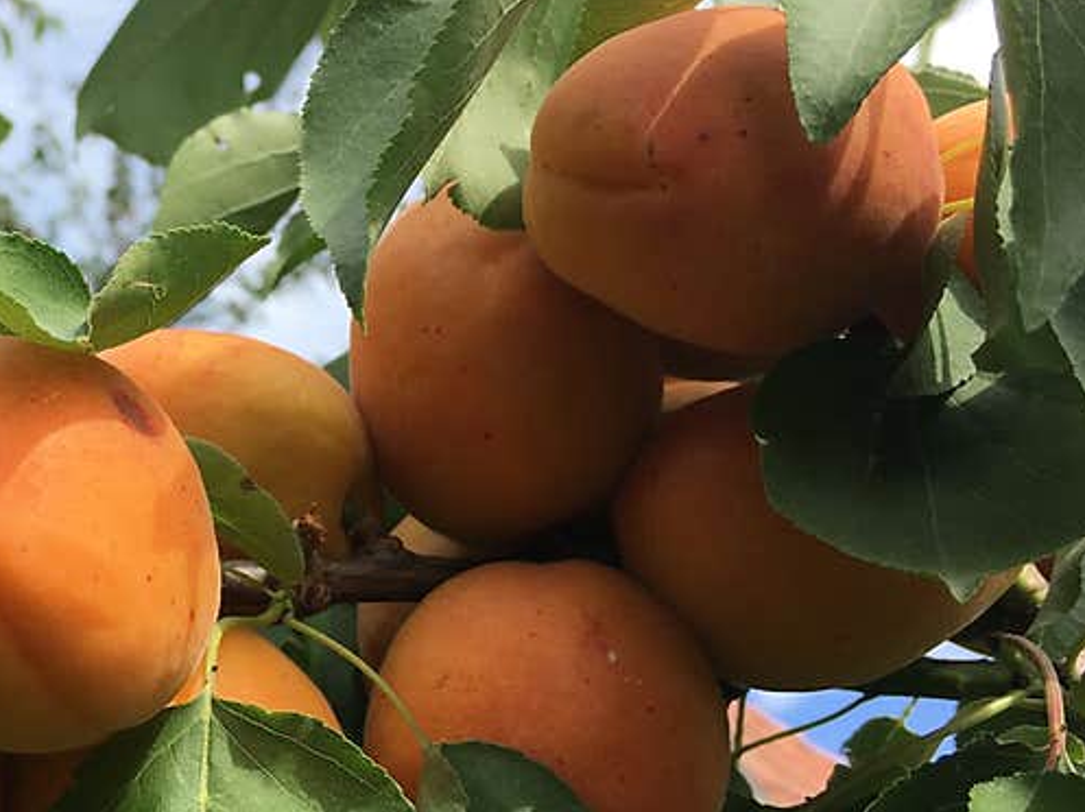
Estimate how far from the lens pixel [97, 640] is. Seen from the camera, pixel [97, 640] lies at a depth of 12.3 inches.
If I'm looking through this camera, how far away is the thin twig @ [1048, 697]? The camera is separated from the thin twig @ [1048, 697] by 14.1 inches.
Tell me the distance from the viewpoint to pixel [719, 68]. The camera is separated from pixel [719, 68] by 13.6 inches.
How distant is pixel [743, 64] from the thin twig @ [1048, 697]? Straight-line distance, the thin twig @ [1048, 697] to pixel [743, 64]: 3.7 inches.
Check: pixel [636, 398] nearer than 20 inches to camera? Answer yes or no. Yes.
